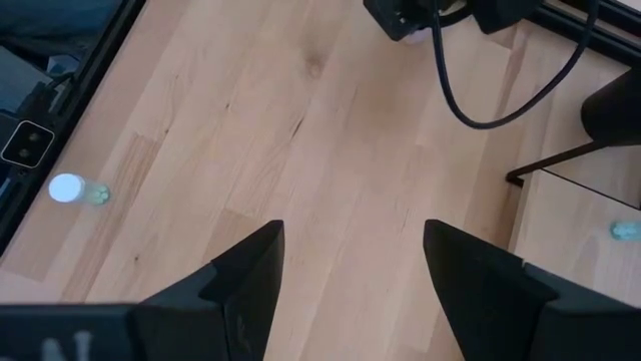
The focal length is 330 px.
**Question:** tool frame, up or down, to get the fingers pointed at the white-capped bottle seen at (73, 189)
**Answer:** down

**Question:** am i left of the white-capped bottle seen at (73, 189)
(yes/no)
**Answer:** No.

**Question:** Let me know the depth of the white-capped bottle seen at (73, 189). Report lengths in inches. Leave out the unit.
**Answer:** 11.8

